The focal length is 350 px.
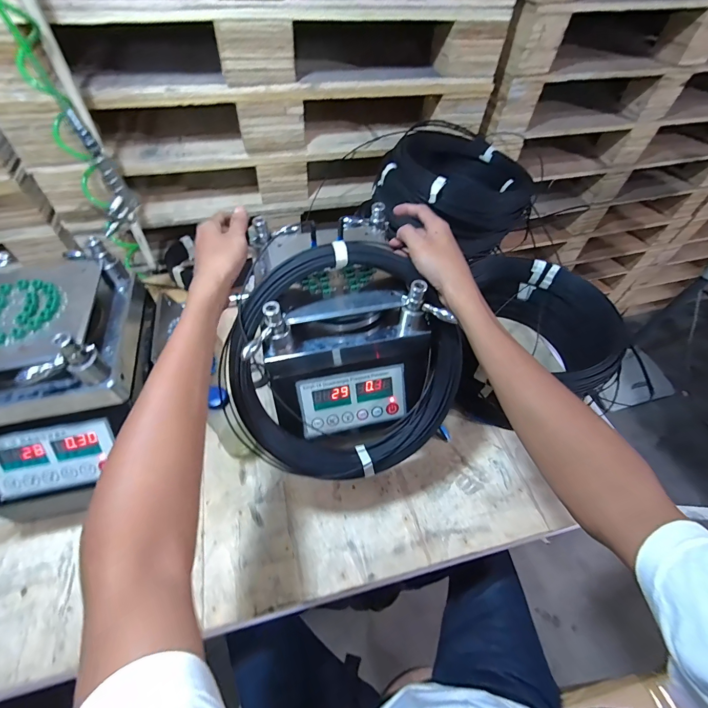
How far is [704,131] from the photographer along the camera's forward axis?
1222 millimetres

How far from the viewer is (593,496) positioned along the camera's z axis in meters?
0.318

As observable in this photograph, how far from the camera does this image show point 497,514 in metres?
0.552

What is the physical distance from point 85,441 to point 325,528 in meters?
0.353

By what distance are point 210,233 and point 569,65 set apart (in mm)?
1131

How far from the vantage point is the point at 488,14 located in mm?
742

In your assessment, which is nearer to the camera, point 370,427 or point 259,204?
point 370,427

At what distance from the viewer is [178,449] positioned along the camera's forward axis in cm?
27.9

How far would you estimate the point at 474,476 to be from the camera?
0.587 m

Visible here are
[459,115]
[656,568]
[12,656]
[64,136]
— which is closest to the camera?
[656,568]

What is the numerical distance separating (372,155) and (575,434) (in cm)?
78.4

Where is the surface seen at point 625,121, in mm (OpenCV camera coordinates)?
(790, -673, 1047)

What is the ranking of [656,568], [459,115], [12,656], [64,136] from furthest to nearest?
[459,115] > [64,136] > [12,656] > [656,568]

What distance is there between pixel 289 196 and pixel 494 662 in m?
1.019

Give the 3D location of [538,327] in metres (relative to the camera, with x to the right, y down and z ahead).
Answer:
(0.400, -0.055, 0.764)

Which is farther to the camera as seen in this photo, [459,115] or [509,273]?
[459,115]

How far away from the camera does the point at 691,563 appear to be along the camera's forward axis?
0.802ft

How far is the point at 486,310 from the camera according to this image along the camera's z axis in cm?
39.5

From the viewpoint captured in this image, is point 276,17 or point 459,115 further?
point 459,115

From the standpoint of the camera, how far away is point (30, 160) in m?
0.720

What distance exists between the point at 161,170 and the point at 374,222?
0.585m

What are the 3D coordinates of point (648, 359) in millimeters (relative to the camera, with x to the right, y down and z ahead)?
(1414, 33, 1700)

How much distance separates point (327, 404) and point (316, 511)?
0.184 meters
